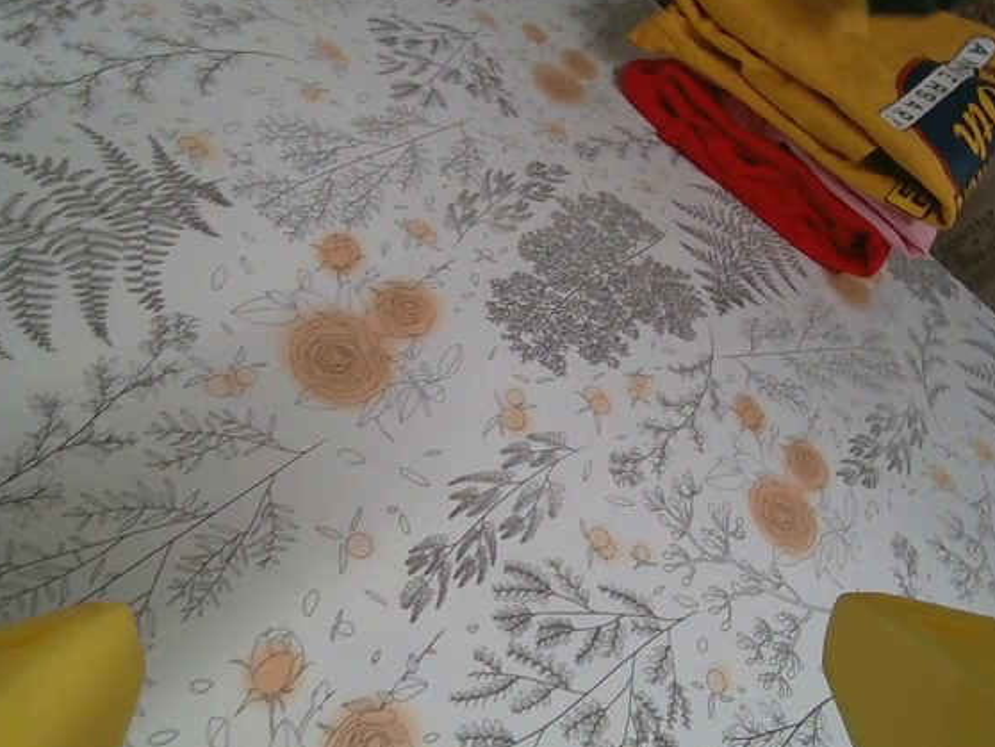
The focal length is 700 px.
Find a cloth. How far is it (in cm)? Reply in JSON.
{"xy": [769, 179], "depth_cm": 45.8}
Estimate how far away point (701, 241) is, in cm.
42.6
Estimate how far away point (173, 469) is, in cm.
23.0
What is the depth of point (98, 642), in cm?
8.5
